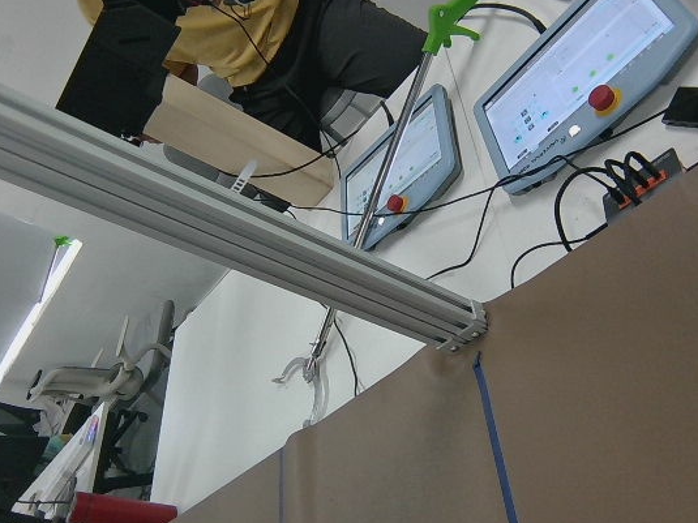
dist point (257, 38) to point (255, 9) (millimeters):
67
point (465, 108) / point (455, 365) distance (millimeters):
523
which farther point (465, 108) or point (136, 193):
point (465, 108)
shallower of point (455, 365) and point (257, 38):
point (455, 365)
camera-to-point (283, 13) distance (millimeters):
1506
